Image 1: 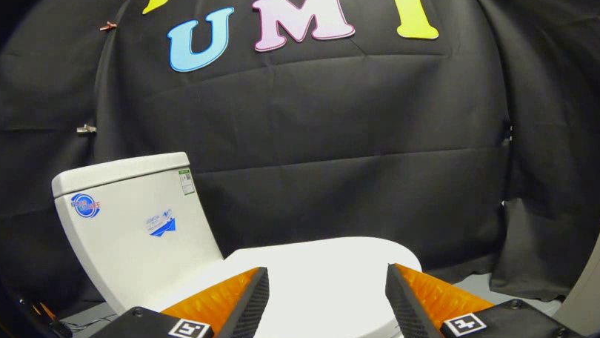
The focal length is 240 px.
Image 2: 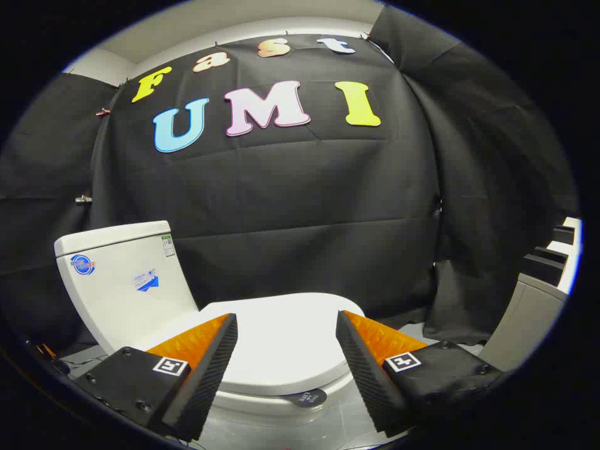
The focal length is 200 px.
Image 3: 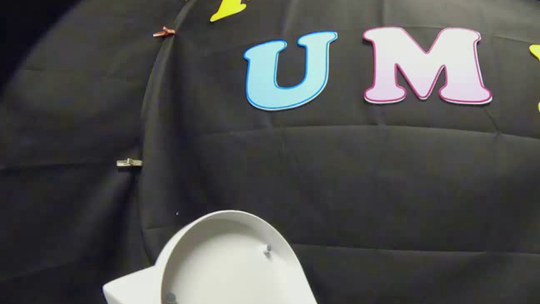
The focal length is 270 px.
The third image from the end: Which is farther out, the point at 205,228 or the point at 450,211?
point at 450,211

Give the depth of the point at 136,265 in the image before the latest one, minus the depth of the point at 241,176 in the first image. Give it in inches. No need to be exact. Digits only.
-19

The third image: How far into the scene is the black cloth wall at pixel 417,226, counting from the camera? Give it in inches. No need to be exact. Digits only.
25

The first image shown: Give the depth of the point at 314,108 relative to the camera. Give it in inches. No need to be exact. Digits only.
31

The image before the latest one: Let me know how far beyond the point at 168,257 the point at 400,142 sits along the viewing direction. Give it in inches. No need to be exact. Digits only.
12

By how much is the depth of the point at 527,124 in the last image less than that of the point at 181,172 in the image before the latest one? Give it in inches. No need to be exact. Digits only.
10

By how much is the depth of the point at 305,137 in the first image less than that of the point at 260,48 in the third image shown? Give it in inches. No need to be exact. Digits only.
7

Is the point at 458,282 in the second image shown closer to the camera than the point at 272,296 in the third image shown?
no

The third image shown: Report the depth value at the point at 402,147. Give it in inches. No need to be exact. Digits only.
27

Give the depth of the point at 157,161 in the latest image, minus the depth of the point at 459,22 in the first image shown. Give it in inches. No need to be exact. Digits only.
20

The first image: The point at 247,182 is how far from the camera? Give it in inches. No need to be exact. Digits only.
33

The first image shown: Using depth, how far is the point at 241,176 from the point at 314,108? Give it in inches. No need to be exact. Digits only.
14

